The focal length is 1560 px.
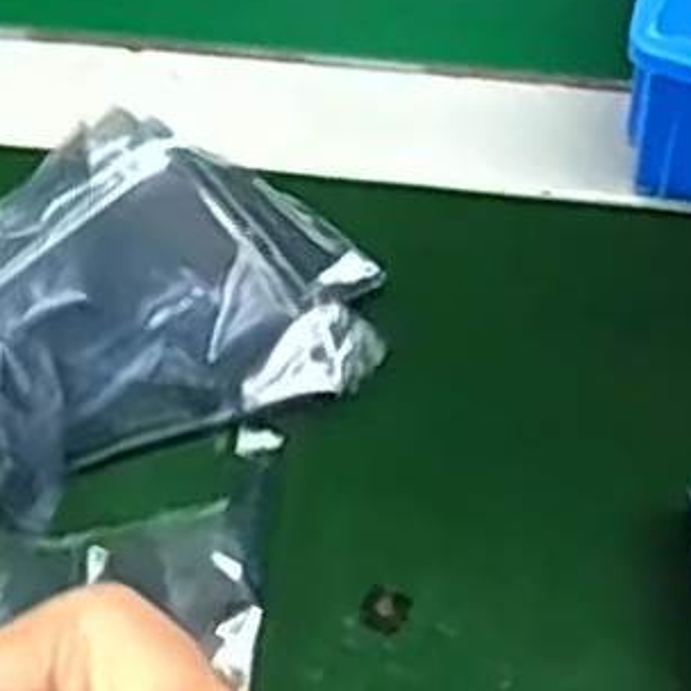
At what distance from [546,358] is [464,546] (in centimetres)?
5.7

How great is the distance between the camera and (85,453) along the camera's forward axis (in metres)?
0.378

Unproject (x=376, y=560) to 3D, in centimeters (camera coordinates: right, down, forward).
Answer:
(0.7, 5.0, 36.9)

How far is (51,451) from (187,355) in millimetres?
39

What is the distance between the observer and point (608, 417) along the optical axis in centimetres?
38.8

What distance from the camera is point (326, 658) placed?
0.356 m

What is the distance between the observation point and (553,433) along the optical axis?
38.6cm

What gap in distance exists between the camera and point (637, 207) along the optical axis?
422 mm

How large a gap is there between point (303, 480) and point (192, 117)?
0.123m

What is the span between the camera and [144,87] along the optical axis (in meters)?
0.457

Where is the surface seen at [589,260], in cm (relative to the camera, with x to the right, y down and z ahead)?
(6.6, -2.3, 41.3)

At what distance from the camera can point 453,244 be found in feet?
1.366

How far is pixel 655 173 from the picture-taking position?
0.412 metres

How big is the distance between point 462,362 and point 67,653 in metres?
0.161

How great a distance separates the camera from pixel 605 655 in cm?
35.4

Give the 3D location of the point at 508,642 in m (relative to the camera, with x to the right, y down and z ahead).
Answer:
(0.037, 0.068, 0.358)
